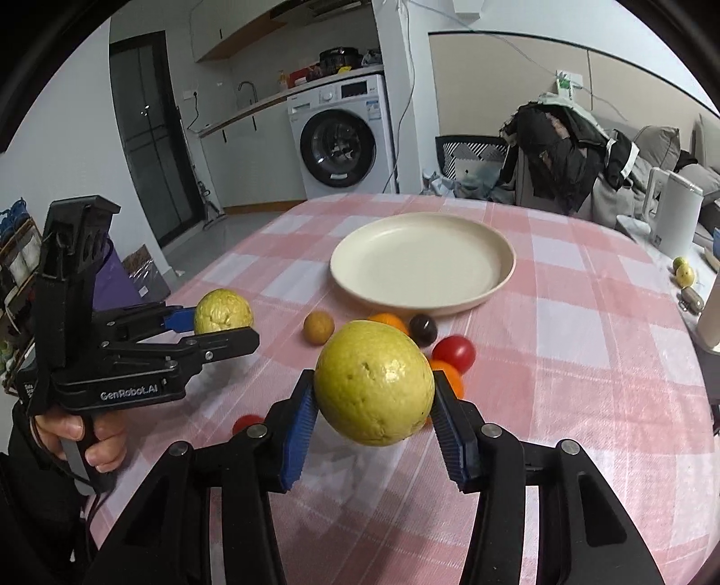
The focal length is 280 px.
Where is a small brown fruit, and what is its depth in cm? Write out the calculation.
Position in the image: (318, 327)
Edges: (306, 341), (330, 313)
Size in pixels = √((330 - 306)² + (341 - 313)²) = 37 px
Physical size ≈ 3.3 cm
Depth = focal length · physical size / size in pixels = 280 · 3.3 / 37 = 25.0 cm
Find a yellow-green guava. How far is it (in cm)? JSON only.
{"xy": [374, 383], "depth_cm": 9.5}
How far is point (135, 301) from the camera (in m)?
1.105
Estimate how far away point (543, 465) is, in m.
0.061
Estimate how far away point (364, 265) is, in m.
0.332
